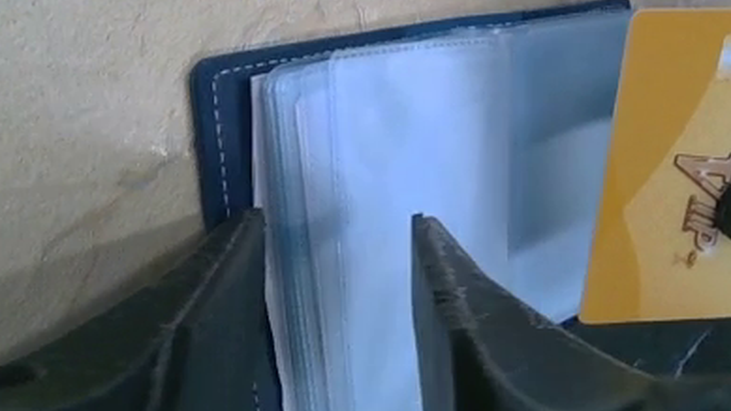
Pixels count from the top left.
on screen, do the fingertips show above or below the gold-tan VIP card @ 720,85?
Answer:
In the photo, the fingertips are below the gold-tan VIP card @ 720,85.
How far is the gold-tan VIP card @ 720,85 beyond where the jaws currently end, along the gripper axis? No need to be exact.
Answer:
About 3 centimeters, forward only.
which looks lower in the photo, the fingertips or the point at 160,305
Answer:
In the photo, the point at 160,305 appears lower than the fingertips.
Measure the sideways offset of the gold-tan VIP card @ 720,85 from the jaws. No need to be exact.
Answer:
9 centimeters to the right, roughly.
